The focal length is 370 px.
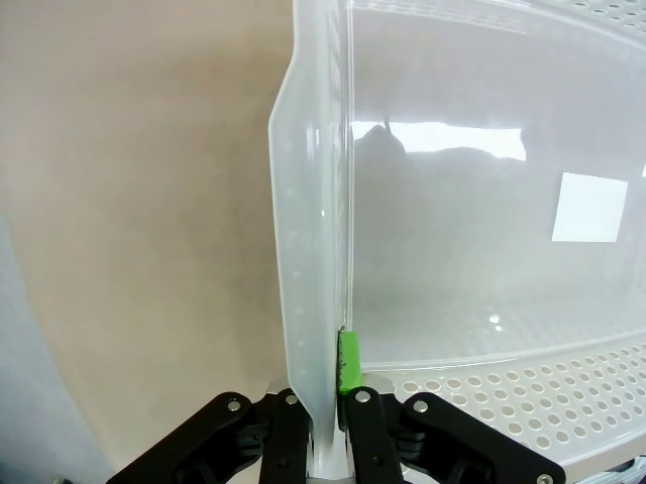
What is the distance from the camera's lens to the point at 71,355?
0.198 meters

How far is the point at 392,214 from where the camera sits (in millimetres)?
173

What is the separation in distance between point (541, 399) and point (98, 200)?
258 millimetres

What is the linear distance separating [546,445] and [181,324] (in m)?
0.202

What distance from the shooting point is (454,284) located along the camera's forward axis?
186 mm

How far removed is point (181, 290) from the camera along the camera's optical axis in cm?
17.5

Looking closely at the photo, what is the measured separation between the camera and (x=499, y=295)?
0.189 m

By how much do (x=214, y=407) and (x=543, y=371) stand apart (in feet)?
0.629

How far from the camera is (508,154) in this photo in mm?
160

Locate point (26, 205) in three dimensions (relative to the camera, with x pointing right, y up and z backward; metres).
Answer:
(-0.168, 0.024, -0.158)

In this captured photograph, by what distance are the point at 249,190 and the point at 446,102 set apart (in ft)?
0.318

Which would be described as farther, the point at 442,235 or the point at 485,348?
the point at 485,348

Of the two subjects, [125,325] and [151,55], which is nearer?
[151,55]

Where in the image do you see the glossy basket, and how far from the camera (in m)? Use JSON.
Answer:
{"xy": [454, 262], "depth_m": 0.182}

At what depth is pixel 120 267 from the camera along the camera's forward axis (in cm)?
17.1

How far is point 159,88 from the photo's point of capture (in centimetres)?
13.8

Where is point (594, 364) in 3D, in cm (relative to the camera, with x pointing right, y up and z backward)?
(17.5, -7.6, -18.2)

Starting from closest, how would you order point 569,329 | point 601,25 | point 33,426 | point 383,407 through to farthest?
point 383,407
point 601,25
point 569,329
point 33,426
